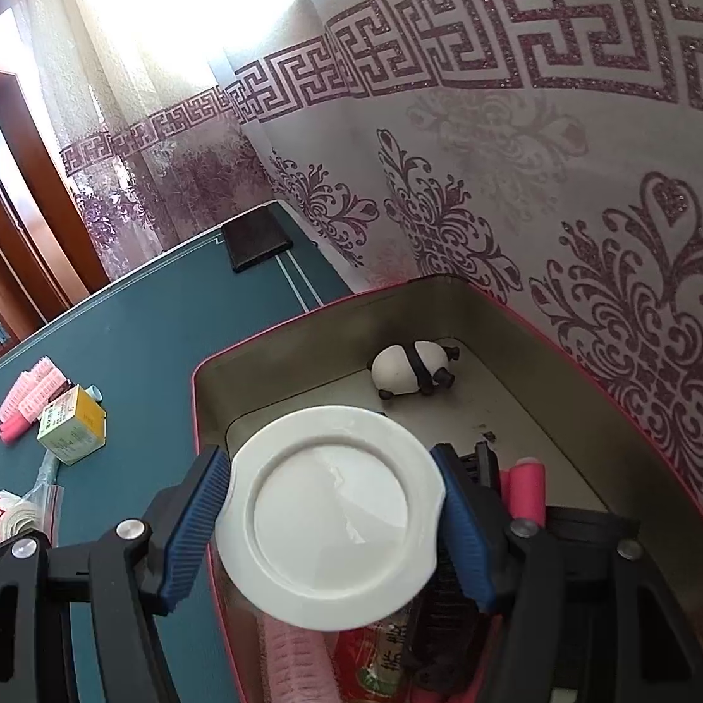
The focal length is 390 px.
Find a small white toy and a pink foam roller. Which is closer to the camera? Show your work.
Small white toy: pixel (413, 366), depth ≈ 22.7 cm
Pink foam roller: pixel (300, 686), depth ≈ 9.7 cm
Comparison: 9.7 < 22.7
Answer: pink foam roller
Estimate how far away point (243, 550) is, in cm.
9.5
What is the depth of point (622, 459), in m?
0.14
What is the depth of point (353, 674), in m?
0.11
